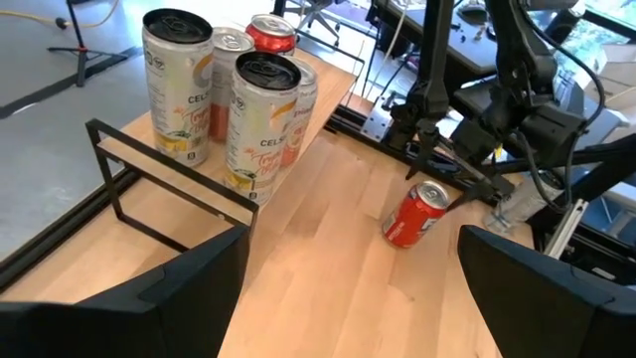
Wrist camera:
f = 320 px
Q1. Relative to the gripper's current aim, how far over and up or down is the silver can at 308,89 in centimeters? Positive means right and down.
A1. -2, -3

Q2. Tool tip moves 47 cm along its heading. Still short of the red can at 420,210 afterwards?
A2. no

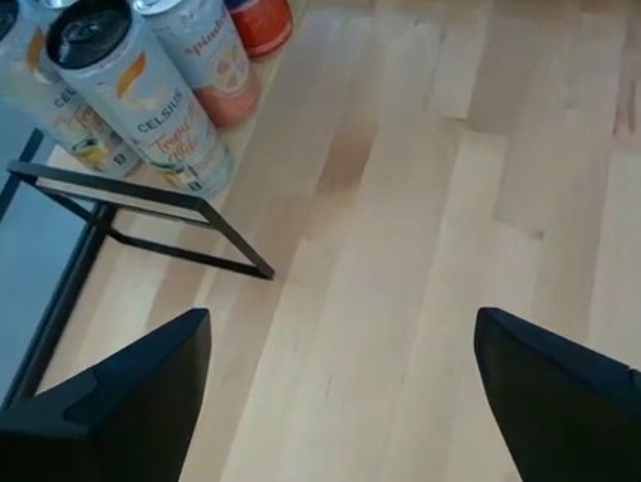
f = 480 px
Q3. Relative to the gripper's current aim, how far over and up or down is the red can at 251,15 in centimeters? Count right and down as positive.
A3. -4, -10

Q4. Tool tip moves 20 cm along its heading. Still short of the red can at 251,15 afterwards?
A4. yes

